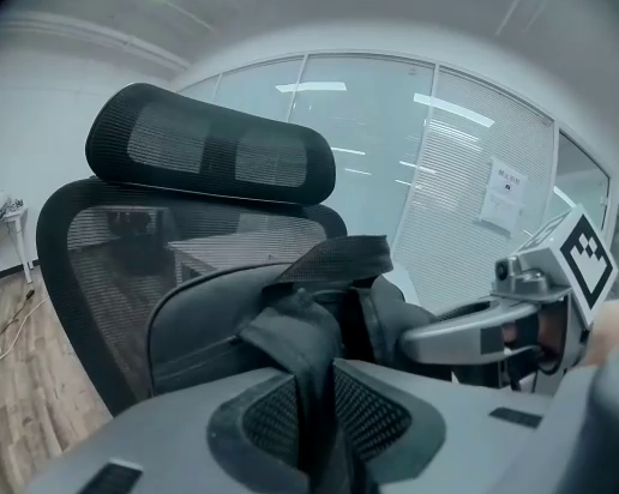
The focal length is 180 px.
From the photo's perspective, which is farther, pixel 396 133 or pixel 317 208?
pixel 396 133

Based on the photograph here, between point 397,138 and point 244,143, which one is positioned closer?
point 244,143

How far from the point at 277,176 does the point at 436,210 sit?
1.244 m

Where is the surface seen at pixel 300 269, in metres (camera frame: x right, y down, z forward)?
(-0.006, 0.015, 0.120)

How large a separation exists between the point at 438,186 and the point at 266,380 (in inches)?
56.87

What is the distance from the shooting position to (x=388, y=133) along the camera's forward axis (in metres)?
1.158

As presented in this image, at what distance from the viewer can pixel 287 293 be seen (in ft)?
0.390

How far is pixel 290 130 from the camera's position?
0.991ft

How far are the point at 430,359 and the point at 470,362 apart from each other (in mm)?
29

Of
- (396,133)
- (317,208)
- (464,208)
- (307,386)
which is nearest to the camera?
(307,386)

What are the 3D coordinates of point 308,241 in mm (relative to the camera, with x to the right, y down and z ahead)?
(-1, -11, 364)

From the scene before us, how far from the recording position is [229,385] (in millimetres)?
64

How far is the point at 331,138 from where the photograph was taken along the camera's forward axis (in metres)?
1.316

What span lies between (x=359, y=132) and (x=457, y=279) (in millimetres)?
1316

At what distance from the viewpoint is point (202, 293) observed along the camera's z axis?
4.41 inches

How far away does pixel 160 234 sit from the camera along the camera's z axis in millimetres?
212

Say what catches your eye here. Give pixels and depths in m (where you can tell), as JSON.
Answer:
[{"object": "chair", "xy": [84, 245]}, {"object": "dark strap", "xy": [307, 359], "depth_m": 0.087}, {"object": "paper sheet", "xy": [500, 194]}, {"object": "headrest", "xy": [210, 155], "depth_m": 0.240}, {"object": "bag", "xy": [220, 318], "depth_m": 0.109}, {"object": "small white table", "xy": [20, 238]}]

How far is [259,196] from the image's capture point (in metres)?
0.291
